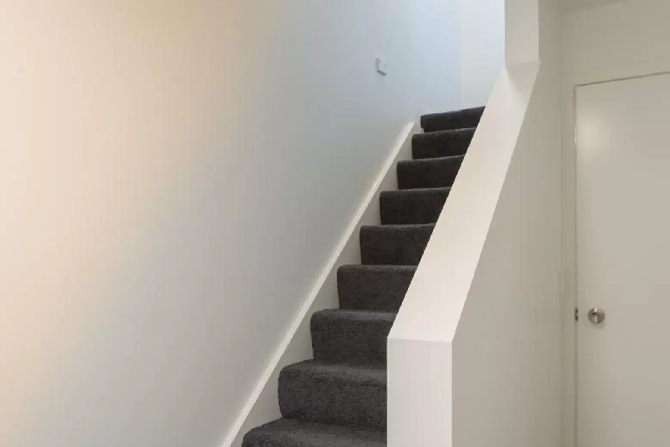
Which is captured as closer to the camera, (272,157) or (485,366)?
(485,366)

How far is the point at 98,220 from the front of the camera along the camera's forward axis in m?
1.64

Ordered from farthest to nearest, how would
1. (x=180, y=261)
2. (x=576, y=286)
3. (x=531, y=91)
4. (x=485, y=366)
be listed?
(x=576, y=286) → (x=531, y=91) → (x=180, y=261) → (x=485, y=366)

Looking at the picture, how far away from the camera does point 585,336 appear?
113 inches

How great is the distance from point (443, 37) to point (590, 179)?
171 centimetres

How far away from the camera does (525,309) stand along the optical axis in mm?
2111

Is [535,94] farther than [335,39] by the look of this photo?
No

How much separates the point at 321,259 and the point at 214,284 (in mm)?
762

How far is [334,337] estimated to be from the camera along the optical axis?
8.37ft

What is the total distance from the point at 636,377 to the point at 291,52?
1926 millimetres

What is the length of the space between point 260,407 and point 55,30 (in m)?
1.41

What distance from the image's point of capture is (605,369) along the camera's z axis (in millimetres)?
2826

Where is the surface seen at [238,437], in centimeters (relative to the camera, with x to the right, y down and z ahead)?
(-34, 74, 215)

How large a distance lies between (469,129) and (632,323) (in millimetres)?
1276

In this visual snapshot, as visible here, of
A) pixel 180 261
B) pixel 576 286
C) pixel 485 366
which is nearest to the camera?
pixel 485 366

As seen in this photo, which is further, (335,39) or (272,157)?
(335,39)

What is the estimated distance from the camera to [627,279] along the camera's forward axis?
2.82 metres

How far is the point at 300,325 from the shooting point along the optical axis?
2553 millimetres

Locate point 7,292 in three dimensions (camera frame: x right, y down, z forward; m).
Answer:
(-0.74, 0.16, 1.38)

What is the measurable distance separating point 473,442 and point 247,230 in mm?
1107

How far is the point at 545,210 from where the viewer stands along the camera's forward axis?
252 centimetres

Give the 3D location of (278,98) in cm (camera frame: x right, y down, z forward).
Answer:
(-23, -47, 252)

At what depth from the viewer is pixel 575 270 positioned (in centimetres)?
291
